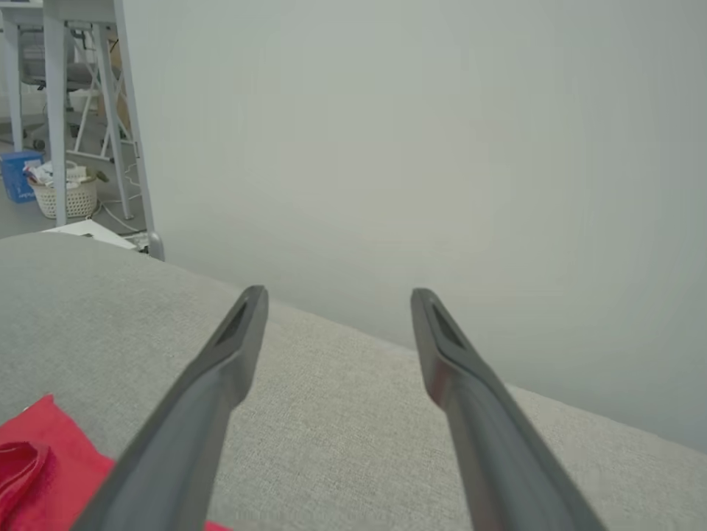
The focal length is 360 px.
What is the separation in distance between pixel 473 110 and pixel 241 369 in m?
0.482

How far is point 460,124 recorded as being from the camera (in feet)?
1.595

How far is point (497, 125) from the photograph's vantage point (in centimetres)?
47.0

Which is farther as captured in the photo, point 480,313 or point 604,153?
point 480,313

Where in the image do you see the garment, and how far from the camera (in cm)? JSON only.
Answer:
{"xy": [19, 472], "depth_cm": 20.9}

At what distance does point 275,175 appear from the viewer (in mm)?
640

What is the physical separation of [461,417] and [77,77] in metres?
3.089

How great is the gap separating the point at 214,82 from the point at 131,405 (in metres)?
0.546

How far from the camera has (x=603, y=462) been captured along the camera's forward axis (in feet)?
1.135

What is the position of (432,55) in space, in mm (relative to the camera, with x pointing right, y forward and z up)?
(100, 466, 267)

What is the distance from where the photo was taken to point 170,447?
0.061 metres

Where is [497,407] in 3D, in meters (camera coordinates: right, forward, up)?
(0.028, 0.072, -0.027)

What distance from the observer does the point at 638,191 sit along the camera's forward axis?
1.450ft

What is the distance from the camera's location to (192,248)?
0.826m

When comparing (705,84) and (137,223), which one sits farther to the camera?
(137,223)

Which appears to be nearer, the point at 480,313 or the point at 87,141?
the point at 480,313

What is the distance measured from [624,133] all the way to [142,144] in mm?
841

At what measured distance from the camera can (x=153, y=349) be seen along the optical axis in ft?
1.189
